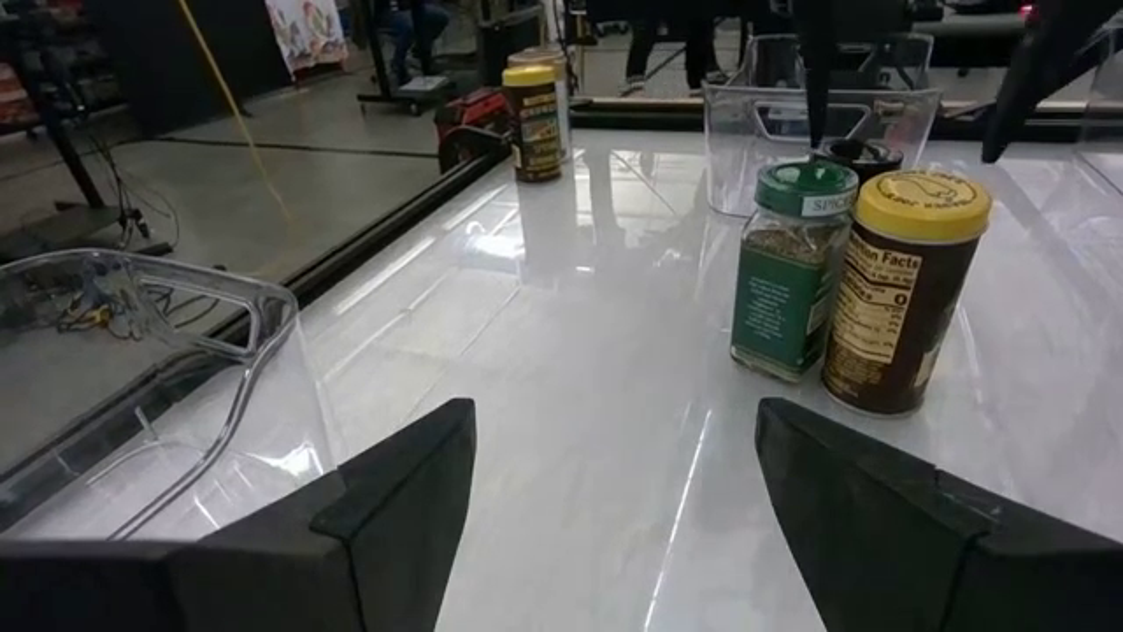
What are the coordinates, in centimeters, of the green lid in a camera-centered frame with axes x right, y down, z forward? (10.5, -5.8, 25.0)
